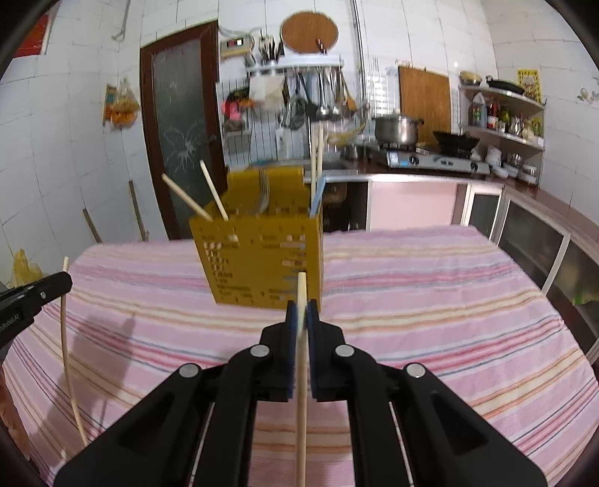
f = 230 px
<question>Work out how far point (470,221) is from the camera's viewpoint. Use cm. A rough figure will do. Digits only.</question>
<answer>105</answer>
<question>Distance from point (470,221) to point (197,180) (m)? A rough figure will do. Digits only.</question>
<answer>1.81</answer>
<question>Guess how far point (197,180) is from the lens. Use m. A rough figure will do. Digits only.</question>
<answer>1.51</answer>
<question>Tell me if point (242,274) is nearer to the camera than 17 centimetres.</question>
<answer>No</answer>
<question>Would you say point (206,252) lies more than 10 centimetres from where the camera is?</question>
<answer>Yes</answer>
